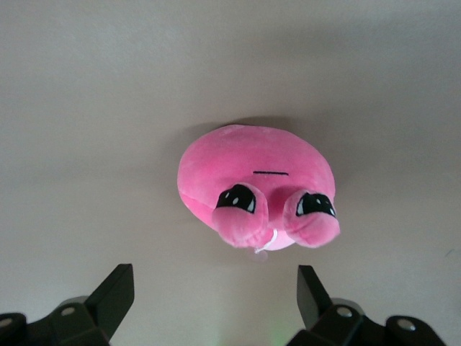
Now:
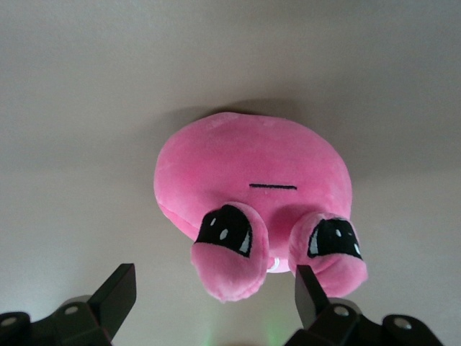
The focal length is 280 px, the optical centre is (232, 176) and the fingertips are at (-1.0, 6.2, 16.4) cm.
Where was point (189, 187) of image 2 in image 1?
[208, 176]
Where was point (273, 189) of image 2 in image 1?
[270, 174]
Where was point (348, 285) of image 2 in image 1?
[325, 233]
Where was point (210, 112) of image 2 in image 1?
[222, 125]
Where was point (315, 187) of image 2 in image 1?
[302, 174]
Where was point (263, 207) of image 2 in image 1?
[264, 188]
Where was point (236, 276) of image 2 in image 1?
[245, 225]
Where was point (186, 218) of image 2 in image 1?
[205, 201]
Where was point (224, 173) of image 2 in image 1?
[234, 164]
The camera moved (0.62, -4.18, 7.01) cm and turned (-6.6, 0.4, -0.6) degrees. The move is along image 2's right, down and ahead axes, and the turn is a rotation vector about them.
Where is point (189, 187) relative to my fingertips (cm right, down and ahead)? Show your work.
Same point in image 1: (208, 176)
Lens distortion: small
With the camera's turn undone = (208, 176) rotated by (6.6, -0.4, 0.6) degrees = (206, 143)
Disparity in y = 143 − 187 = -44 px
Pixels from centre = 143 − 176 = -33 px
Depth = (focal length × move down − pixels from centre × move ahead) ÷ disparity = (280 × (-4.18) − (-33) × 7.01) ÷ (-44) = (-1170.4 − (-231.33)) ÷ (-44) = -939.07 ÷ (-44) = 21.3 cm
Right of the camera = (x − centre x) × depth ÷ focal length = (189 − 232) × 21.3 ÷ 280 = -3.3 cm
Down from the camera = (y − centre y) × depth ÷ focal length = (187 − 176) × 21.3 ÷ 280 = 0.8 cm
Offset = (right, down, depth) − fingertips = (-3.3, 0.8, 21.3) − (-1.0, 6.2, 16.4) = (-2.3, -5.4, 4.9) cm
If I closed now, would that point be between the fingertips? no
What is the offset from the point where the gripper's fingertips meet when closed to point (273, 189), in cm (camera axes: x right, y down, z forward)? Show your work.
Same point in image 1: (270, 174)
Lens distortion: small
With the camera's turn undone = (270, 174) rotated by (6.6, -0.4, 0.6) degrees = (268, 142)
Disparity in y = 142 − 189 = -47 px
Pixels from centre = 142 − 176 = -34 px
Depth = (focal length × move down − pixels from centre × move ahead) ÷ disparity = (280 × (-4.18) − (-34) × 7.01) ÷ (-47) = (-1170.4 − (-238.34)) ÷ (-47) = -932.06 ÷ (-47) = 19.8 cm
Right of the camera = (x − centre x) × depth ÷ focal length = (273 − 232) × 19.8 ÷ 280 = 2.9 cm
Down from the camera = (y − centre y) × depth ÷ focal length = (189 − 176) × 19.8 ÷ 280 = 0.9 cm
Offset = (right, down, depth) − fingertips = (2.9, 0.9, 19.8) − (-1.0, 6.2, 16.4) = (3.9, -5.3, 3.4) cm
If I closed now, would that point be between the fingertips? no
